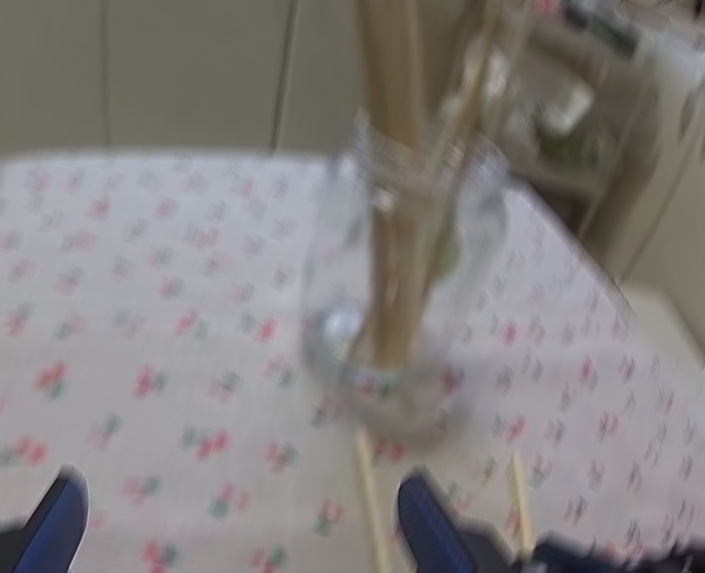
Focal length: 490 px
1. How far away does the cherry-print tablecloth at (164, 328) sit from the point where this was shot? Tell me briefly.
Somewhere near 235 millimetres.
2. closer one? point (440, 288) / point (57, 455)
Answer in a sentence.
Point (57, 455) is the nearer one.
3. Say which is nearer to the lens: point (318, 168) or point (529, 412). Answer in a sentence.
Point (529, 412) is closer.
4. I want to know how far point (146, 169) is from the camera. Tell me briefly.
353 millimetres, roughly.
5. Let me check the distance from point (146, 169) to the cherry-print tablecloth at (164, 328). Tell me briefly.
Approximately 178 millimetres.
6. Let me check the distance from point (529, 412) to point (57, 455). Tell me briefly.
Estimated: 244 millimetres.
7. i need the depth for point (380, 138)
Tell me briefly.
Roughly 197 millimetres from the viewpoint.
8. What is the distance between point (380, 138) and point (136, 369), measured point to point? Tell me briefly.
153 millimetres
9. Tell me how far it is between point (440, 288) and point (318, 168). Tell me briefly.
Around 228 millimetres, point to point.
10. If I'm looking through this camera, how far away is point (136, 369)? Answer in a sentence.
It's 211 millimetres away.
